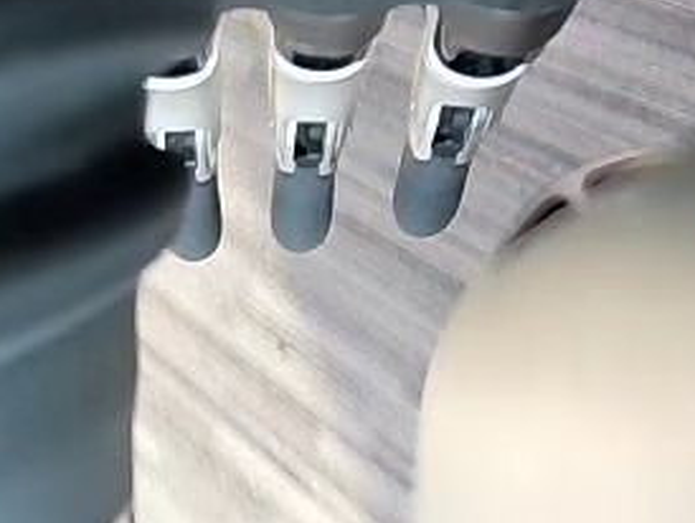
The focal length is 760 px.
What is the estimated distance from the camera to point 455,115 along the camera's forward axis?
174mm

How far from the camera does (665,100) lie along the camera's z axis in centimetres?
60.7

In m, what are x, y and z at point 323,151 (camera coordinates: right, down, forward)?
(-0.006, -0.027, 0.190)

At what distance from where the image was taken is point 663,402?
94 millimetres

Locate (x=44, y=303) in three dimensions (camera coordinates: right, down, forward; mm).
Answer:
(-23, 3, 57)

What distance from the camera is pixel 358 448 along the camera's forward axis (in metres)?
0.673

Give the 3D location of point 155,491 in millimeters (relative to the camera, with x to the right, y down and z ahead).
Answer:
(-197, 238, 759)

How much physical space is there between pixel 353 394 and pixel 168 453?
0.217 meters

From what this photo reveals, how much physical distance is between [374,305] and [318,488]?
0.174 metres

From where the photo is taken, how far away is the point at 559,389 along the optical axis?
0.104 meters

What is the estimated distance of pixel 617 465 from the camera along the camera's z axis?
0.093 metres

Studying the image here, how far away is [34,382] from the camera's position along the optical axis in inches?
2.35

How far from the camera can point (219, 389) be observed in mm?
744

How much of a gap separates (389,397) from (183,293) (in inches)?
9.81

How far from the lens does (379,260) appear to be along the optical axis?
0.692m
